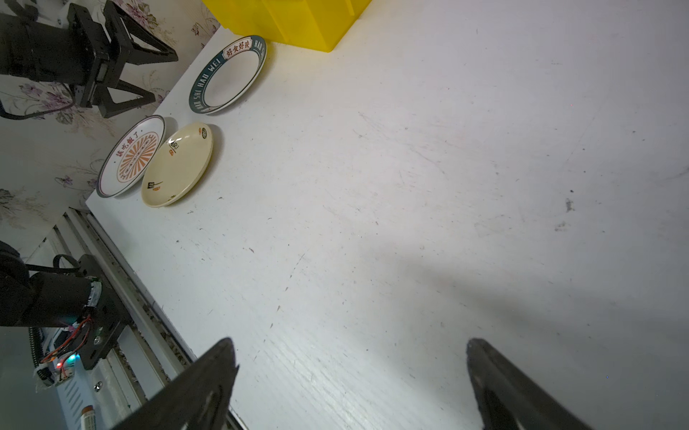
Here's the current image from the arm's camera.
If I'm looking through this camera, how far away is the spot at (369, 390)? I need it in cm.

18.5cm

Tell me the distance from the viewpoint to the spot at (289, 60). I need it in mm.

416mm

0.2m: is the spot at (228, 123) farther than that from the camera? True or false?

true

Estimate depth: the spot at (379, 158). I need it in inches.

10.4in

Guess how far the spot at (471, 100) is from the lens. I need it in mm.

249mm

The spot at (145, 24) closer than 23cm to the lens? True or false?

false

